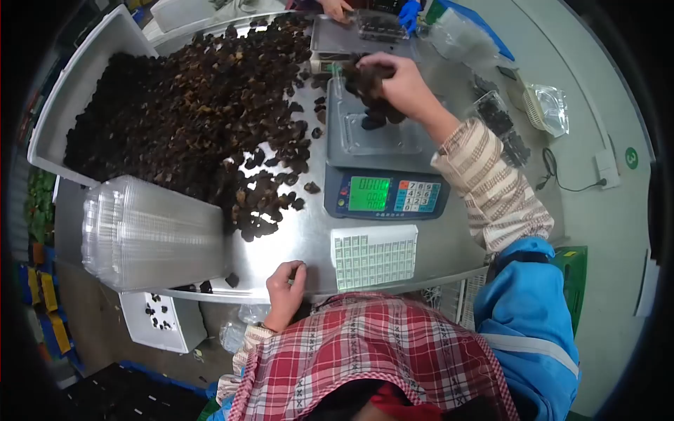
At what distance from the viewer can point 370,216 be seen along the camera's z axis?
529 mm

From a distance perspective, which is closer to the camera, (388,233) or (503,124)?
(388,233)

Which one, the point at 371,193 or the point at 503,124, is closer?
the point at 371,193

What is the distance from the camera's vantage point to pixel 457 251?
0.75m

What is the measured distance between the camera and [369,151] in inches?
17.45

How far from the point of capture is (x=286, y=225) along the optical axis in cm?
138.3

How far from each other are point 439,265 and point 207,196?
81.3 centimetres

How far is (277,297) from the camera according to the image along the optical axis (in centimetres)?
36.4

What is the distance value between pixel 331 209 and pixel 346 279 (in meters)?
0.18

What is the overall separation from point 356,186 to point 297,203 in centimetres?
15.7

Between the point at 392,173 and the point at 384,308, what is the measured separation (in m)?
0.31

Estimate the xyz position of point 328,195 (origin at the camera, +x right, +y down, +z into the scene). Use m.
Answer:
(-0.016, -0.036, 0.495)

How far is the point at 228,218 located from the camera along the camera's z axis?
0.50 metres

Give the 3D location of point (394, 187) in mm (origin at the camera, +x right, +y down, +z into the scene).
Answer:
(137, -54, 490)

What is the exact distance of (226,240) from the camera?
51.0cm

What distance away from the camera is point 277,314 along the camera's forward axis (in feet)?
1.18

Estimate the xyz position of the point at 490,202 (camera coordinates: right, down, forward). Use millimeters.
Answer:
(196, -10, 222)

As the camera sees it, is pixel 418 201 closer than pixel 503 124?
Yes

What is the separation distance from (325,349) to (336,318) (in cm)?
6.9

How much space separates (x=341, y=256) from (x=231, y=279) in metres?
0.29

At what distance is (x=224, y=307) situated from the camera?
1.14m
